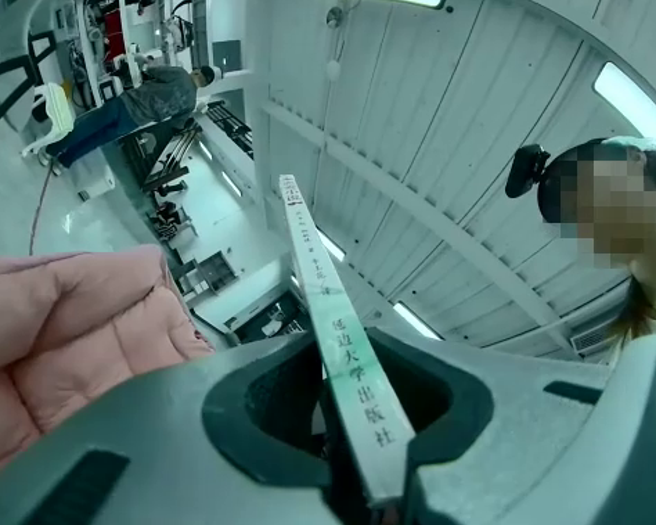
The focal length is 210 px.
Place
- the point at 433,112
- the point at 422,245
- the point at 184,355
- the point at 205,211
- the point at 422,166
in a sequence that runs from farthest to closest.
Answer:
the point at 205,211 > the point at 422,245 > the point at 422,166 > the point at 433,112 > the point at 184,355

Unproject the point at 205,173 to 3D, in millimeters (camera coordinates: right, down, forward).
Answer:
(-3037, -2073, 4463)

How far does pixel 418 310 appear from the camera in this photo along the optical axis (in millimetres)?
3070

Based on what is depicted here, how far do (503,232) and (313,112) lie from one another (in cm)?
252.9

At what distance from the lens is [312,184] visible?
317.1 centimetres

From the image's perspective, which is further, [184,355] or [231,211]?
[231,211]

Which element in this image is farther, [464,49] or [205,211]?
[205,211]

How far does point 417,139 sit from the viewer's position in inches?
62.91

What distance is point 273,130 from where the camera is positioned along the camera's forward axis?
304.9 cm

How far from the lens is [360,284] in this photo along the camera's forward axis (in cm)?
378.3

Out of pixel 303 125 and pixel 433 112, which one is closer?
pixel 433 112

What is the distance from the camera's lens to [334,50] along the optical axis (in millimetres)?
1486

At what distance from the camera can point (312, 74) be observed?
186.0 centimetres

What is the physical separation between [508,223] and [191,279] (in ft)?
17.391

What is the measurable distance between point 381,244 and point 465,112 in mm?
1907

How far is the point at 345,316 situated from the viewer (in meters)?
0.097

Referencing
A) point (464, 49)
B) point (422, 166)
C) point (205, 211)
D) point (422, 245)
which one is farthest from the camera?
point (205, 211)

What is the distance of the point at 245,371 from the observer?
0.072 meters

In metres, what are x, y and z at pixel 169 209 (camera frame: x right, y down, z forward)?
(-3.466, -1.029, 3.900)

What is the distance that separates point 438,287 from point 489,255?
34.67 inches

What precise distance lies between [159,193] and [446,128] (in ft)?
18.138

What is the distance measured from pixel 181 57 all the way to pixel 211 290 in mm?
4120

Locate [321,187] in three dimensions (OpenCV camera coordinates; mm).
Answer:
(-102, -1125, 3030)
